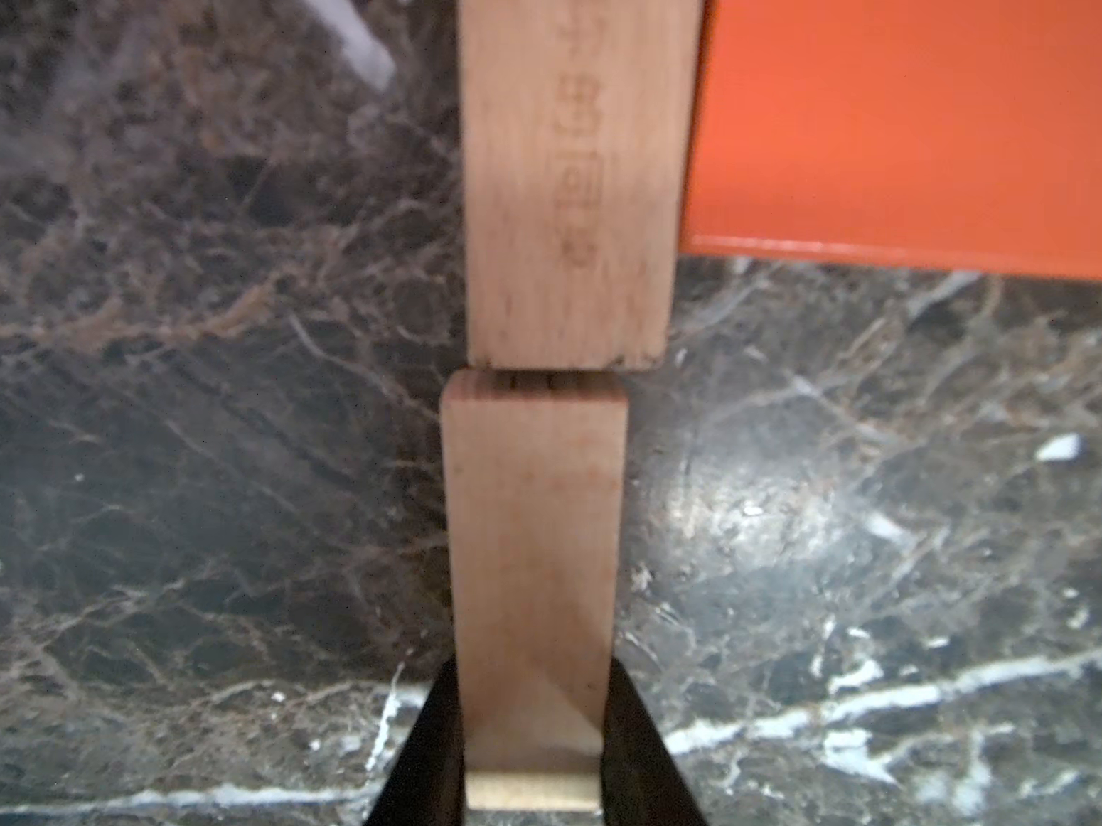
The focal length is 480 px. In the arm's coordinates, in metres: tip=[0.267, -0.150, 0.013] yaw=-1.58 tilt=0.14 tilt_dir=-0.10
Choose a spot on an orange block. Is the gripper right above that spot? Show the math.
Orange block: pixel (977, 134)
Spot straight below the gripper: (532, 684)
Offset right in the image: about 0.048 m
Offset up in the image: about 0.088 m
Image right, in the arm's axes = (cos(yaw), sin(yaw)) = (cos(-1.58), sin(-1.58)) = (-0.009, -1.000)
Image up, in the arm's axes = (-sin(yaw), cos(yaw)) = (1.000, -0.009)
Move = offset right * image right + offset up * image up = 0.048 * (-0.009, -1.000) + 0.088 * (1.000, -0.009) = (0.088, -0.049) m
Target = tip + move = (0.267, -0.150) + (0.088, -0.049) = (0.355, -0.199) m
Length of the move = sqrt(0.088^2 + (-0.049)^2) = 0.101 m
Lined up (within 0.02 m)? 0.101 >= 0.02, so no
